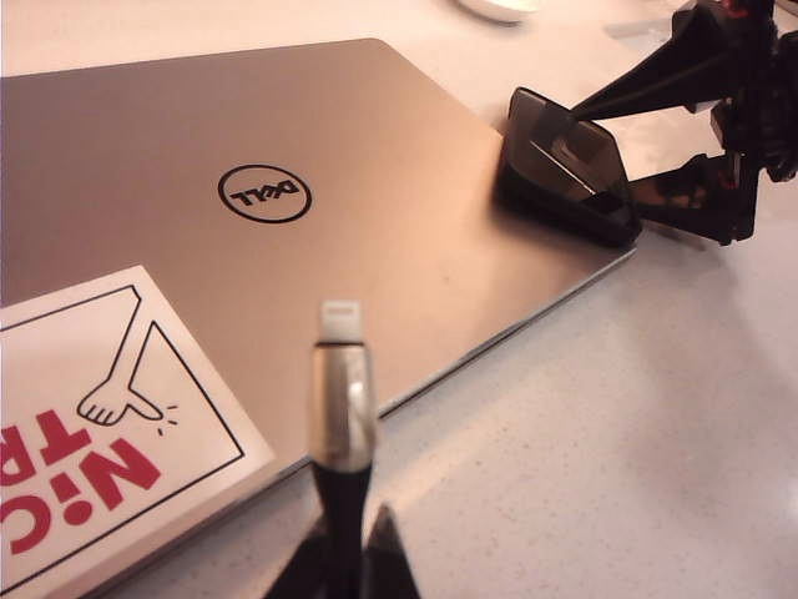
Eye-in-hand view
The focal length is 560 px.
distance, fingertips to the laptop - 19.6 centimeters
